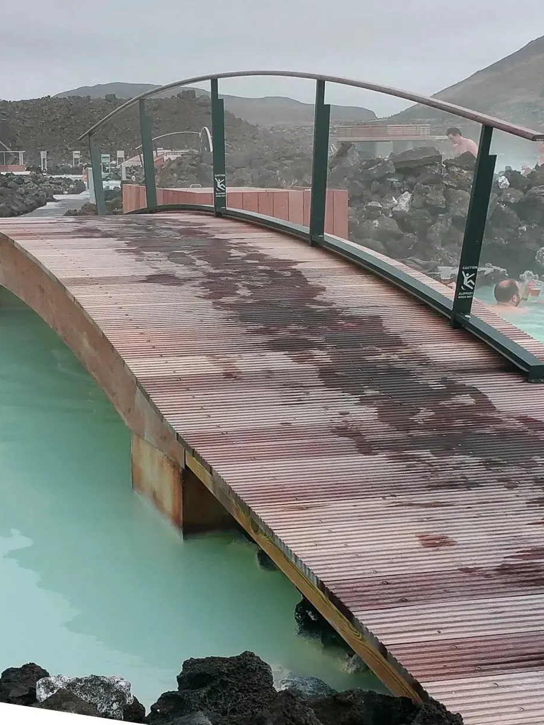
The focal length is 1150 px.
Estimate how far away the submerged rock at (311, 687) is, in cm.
228.9
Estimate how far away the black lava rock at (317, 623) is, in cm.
268.9
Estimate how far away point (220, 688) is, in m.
2.00
